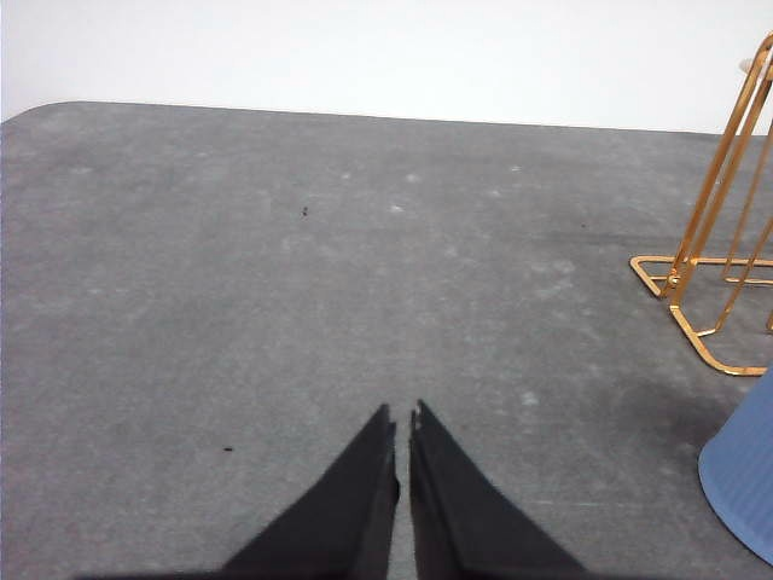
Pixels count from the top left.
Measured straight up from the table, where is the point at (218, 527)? It's 0.0 centimeters up.
